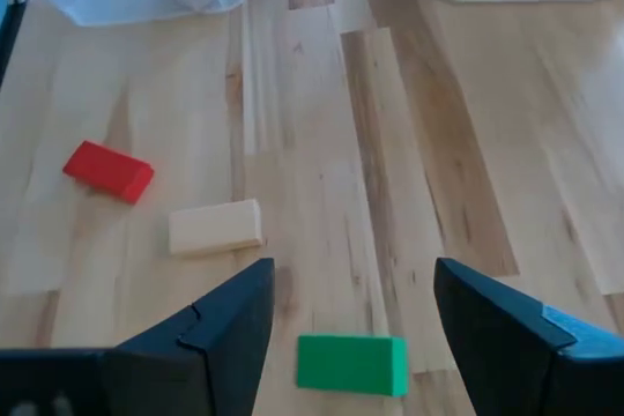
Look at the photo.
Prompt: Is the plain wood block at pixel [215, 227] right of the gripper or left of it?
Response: Left

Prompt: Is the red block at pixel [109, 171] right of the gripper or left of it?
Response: Left

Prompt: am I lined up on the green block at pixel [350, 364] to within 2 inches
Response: No

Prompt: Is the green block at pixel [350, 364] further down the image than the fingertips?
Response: Yes

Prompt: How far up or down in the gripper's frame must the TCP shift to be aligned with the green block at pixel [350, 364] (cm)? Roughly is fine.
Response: Down 10 centimeters

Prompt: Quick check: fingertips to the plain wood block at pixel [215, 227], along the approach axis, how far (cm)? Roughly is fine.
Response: Approximately 14 centimeters

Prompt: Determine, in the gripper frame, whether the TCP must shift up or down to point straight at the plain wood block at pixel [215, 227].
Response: Down

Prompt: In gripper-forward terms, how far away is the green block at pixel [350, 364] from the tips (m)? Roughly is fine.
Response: Approximately 0.07 meters

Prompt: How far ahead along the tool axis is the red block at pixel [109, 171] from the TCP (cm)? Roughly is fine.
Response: Approximately 17 centimeters

